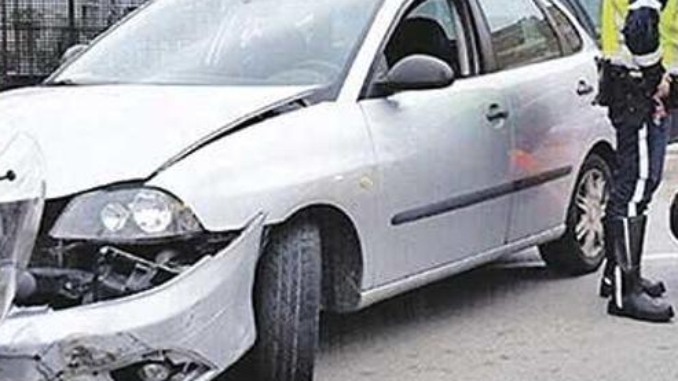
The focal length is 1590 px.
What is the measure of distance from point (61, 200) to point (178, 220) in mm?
393

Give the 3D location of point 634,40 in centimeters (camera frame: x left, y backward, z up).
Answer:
(-129, -690, 65)

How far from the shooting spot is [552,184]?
24.8 feet

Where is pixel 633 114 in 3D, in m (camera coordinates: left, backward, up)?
(-1.31, -7.03, 0.34)

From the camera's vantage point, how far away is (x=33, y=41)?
1453cm

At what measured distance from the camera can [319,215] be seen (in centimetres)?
590

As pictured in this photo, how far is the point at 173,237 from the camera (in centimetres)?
532

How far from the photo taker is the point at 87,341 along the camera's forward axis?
505 centimetres

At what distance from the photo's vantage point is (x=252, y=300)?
18.2 ft

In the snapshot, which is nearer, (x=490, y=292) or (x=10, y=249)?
(x=10, y=249)

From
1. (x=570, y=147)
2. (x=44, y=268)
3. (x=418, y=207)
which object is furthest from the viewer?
(x=570, y=147)

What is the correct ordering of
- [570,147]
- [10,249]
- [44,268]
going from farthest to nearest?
1. [570,147]
2. [44,268]
3. [10,249]

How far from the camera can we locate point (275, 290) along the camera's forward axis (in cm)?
559

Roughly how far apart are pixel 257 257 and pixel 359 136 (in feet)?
2.73

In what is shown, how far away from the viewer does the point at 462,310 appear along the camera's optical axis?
294 inches

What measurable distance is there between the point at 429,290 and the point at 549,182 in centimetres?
82

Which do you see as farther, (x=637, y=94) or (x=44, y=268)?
(x=637, y=94)

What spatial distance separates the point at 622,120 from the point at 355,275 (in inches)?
64.9

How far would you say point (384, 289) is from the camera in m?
6.32

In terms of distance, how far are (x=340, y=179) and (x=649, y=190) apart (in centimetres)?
186

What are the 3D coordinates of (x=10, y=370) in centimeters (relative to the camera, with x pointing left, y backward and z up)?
(104, -505, -57)

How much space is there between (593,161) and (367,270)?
2.24m

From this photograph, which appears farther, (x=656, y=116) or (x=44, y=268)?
(x=656, y=116)
